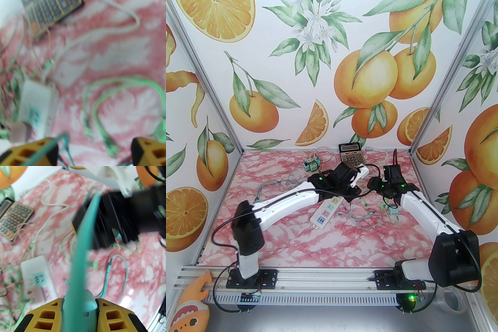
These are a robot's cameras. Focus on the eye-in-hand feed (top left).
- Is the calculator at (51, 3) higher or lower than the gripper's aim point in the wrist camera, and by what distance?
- up: 0.12m
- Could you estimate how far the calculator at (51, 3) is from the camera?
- 0.27m
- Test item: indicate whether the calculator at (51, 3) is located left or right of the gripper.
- left
